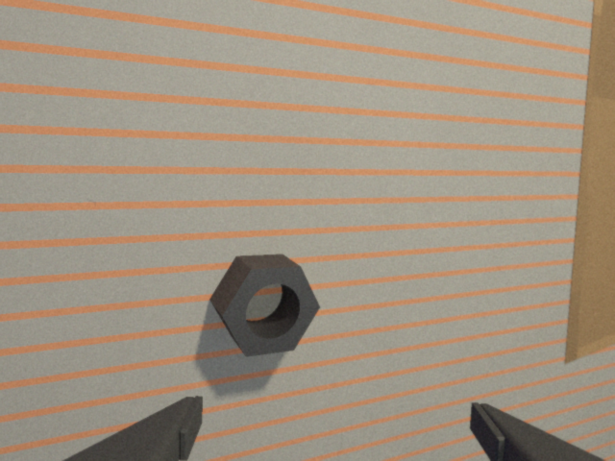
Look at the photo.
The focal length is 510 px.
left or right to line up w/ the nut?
Left, that's it.
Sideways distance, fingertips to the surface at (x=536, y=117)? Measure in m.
That's 0.122 m to the right.
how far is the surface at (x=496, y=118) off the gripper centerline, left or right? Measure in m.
Close to 0.095 m to the right.
